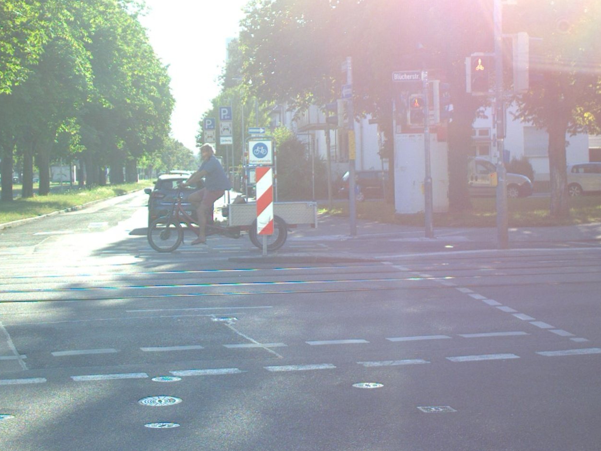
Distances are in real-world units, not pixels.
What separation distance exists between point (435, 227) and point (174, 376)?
2438cm

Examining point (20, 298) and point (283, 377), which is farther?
point (20, 298)

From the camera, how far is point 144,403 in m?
10.6

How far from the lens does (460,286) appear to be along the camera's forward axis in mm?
18589

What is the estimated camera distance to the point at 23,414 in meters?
10.3

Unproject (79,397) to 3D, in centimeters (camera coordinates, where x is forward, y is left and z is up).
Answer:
(1090, 147, -114)

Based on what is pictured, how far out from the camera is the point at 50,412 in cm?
1024

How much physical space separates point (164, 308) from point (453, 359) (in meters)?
4.85

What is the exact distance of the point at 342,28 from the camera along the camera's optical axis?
4556 cm

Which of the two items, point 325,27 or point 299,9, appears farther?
point 299,9

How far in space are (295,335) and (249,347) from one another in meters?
0.93

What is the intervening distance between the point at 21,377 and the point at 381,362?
2.68 metres

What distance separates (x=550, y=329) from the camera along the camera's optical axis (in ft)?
47.1

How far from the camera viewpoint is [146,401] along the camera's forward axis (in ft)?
35.0

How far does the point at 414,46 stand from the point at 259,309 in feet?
69.7

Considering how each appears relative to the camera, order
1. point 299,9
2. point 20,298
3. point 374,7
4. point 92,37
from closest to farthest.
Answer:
point 20,298
point 374,7
point 299,9
point 92,37

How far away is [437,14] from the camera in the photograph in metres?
37.7

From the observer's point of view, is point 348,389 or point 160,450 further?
point 348,389

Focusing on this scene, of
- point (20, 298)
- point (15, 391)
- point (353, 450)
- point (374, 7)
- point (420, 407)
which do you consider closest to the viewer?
point (353, 450)

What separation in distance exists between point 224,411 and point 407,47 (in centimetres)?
2743

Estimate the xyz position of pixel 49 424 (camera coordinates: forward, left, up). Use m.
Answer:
(9.91, 1.53, -1.20)

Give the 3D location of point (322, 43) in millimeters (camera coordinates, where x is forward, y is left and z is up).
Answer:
(45160, -589, 4975)

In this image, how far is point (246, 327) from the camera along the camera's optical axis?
48.8ft
